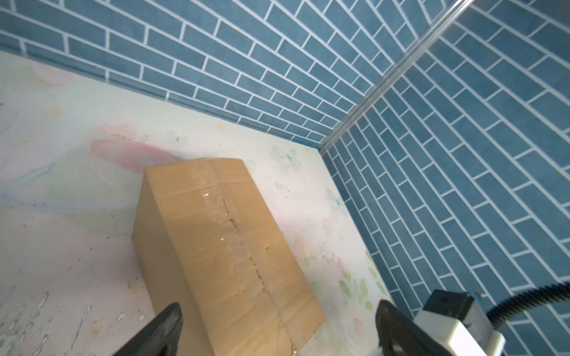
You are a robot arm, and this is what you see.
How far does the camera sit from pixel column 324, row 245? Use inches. 22.9 inches, roughly.
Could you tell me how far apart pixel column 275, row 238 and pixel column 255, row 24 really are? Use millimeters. My estimate is 483 millimeters.
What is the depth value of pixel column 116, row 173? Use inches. The camera is 14.2 inches from pixel column 116, row 173.
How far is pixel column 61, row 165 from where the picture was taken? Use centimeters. Approximately 31.9 centimeters.
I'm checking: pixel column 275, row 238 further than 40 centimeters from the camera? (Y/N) N
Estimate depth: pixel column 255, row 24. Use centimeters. Maybe 47.3 centimeters.
